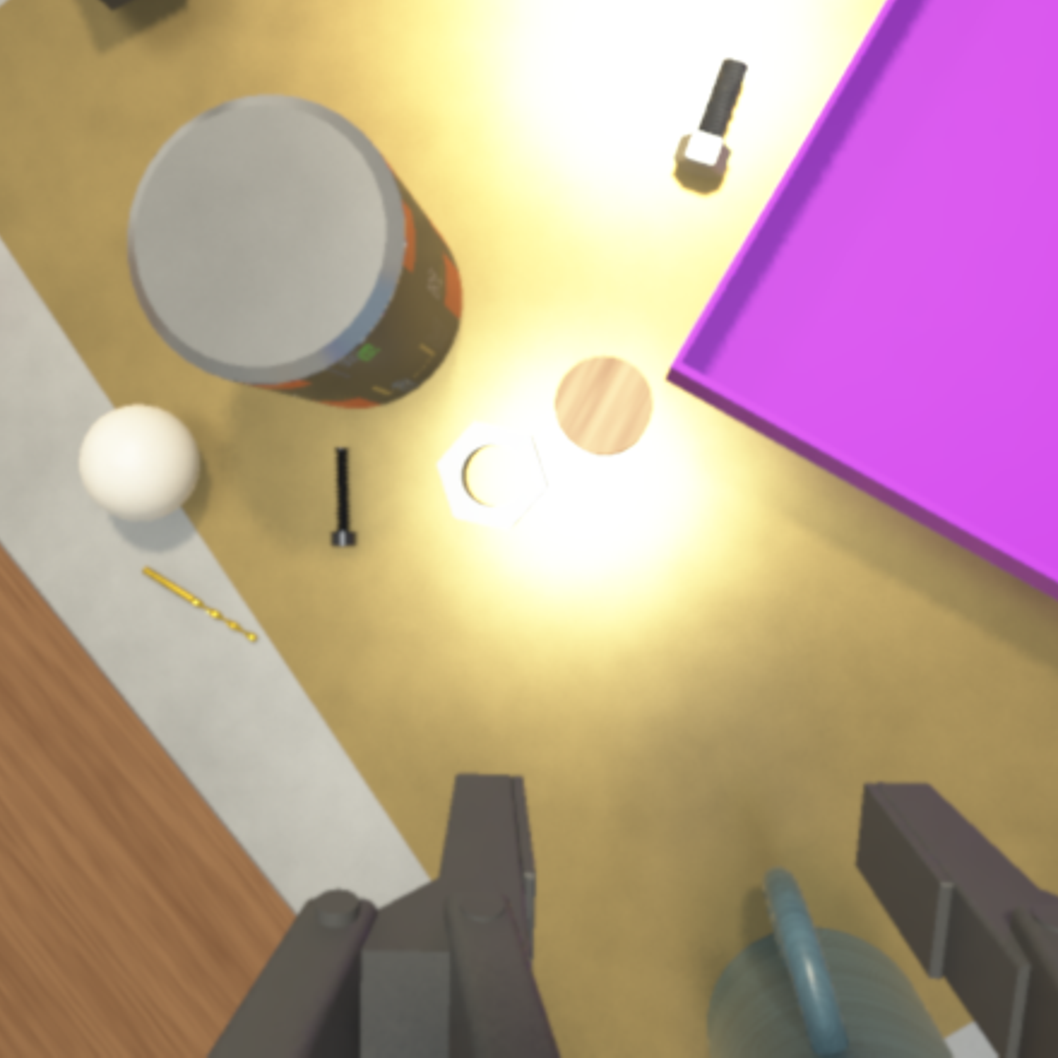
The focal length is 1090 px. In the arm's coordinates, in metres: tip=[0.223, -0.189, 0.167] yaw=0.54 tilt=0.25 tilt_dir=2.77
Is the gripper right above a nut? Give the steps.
Nut: pixel (460, 470)
Going straight down, the gripper lands at: (649, 616)
Offset right in the picture ≈ -0.063 m
Offset up in the picture ≈ 0.048 m
Picture right, in the arm's axes = (cos(yaw), sin(yaw)) = (cos(0.54), sin(0.54)) = (0.858, 0.514)
Picture up, in the arm's axes = (-sin(yaw), cos(yaw)) = (-0.514, 0.858)
Move = offset right × picture right + offset up × picture up = -0.063 × (0.858, 0.514) + 0.048 × (-0.514, 0.858) = (-0.079, 0.009) m
New position = tip + move = (0.223, -0.189) + (-0.079, 0.009) = (0.144, -0.180) m
Length of the move = √((-0.079)² + 0.009²) = 0.080 m
Lined up (within 0.02 m)? 0.080 ≥ 0.02, so no
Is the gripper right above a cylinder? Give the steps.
Cylinder: pixel (604, 405)
Going straight down, the gripper lands at: (649, 616)
Offset right in the picture ≈ -0.016 m
Offset up in the picture ≈ 0.069 m
Picture right, in the arm's axes = (cos(yaw), sin(yaw)) = (cos(0.54), sin(0.54)) = (0.858, 0.514)
Picture up, in the arm's axes = (-sin(yaw), cos(yaw)) = (-0.514, 0.858)
Move = offset right × picture right + offset up × picture up = -0.016 × (0.858, 0.514) + 0.069 × (-0.514, 0.858) = (-0.049, 0.051) m
New position = tip + move = (0.223, -0.189) + (-0.049, 0.051) = (0.174, -0.138) m
Length of the move = √((-0.049)² + 0.051²) = 0.071 m
Lined up (within 0.02 m)? 0.071 ≥ 0.02, so no
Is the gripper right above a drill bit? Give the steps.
Drill bit: pixel (195, 602)
Going straight down, the gripper lands at: (649, 616)
Offset right in the picture ≈ -0.161 m
Offset up in the picture ≈ -0.002 m
Picture right, in the arm's axes = (cos(yaw), sin(yaw)) = (cos(0.54), sin(0.54)) = (0.858, 0.514)
Picture up, in the arm's axes = (-sin(yaw), cos(yaw)) = (-0.514, 0.858)
Move = offset right × picture right + offset up × picture up = -0.161 × (0.858, 0.514) + (-0.002) × (-0.514, 0.858) = (-0.137, -0.084) m
New position = tip + move = (0.223, -0.189) + (-0.137, -0.084) = (0.086, -0.273) m
Length of the move = √((-0.137)² + (-0.084)²) = 0.161 m
Lined up (within 0.02 m)? 0.161 ≥ 0.02, so no
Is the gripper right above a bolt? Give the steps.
Bolt: pixel (342, 530)
Going straight down, the gripper lands at: (649, 616)
Offset right in the picture ≈ -0.106 m
Offset up in the picture ≈ 0.026 m
Picture right, in the arm's axes = (cos(yaw), sin(yaw)) = (cos(0.54), sin(0.54)) = (0.858, 0.514)
Picture up, in the arm's axes = (-sin(yaw), cos(yaw)) = (-0.514, 0.858)
Move = offset right × picture right + offset up × picture up = -0.106 × (0.858, 0.514) + 0.026 × (-0.514, 0.858) = (-0.104, -0.032) m
New position = tip + move = (0.223, -0.189) + (-0.104, -0.032) = (0.119, -0.221) m
Length of the move = √((-0.104)² + (-0.032)²) = 0.109 m
Lined up (within 0.02 m)? 0.109 ≥ 0.02, so no
